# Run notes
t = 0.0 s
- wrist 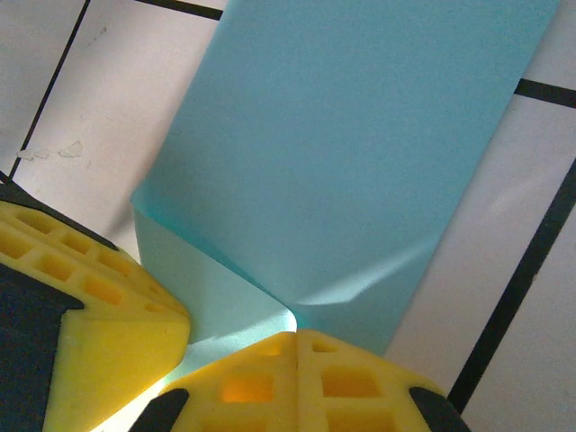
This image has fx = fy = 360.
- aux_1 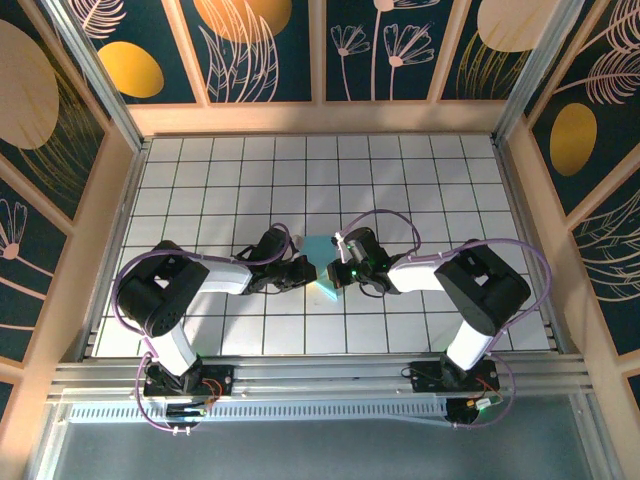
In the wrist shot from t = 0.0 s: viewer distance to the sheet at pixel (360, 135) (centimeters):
9.8
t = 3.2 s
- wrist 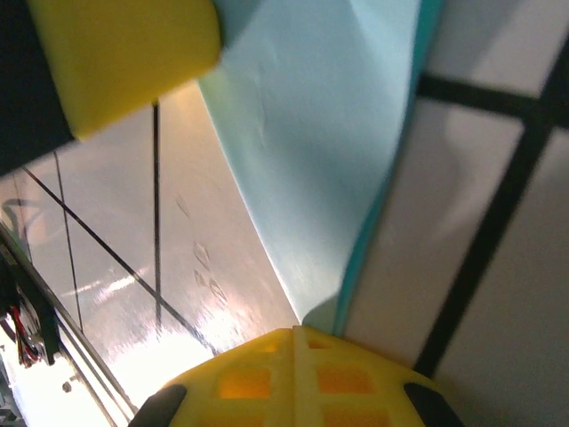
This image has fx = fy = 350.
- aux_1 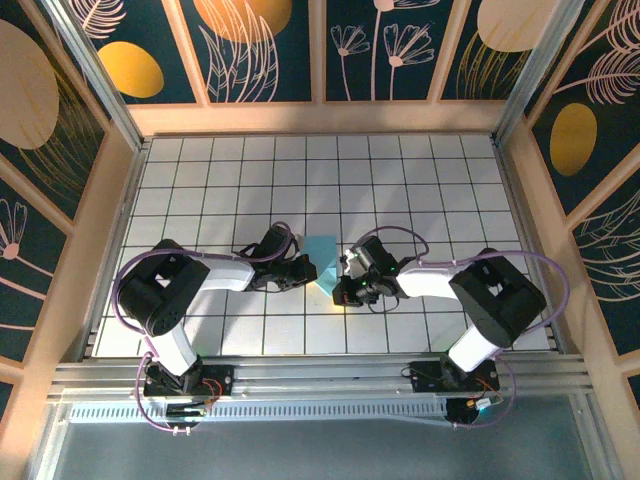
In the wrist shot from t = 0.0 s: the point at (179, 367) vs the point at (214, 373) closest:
point at (214, 373)
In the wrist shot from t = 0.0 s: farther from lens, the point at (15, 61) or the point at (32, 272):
point at (15, 61)
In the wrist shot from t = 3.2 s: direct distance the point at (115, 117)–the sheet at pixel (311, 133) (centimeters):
4.0
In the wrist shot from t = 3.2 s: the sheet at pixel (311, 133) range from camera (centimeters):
7.5
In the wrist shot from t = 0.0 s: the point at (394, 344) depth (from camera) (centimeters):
8.6
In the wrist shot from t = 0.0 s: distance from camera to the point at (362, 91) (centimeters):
10.0
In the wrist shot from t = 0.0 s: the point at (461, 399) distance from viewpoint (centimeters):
7.9
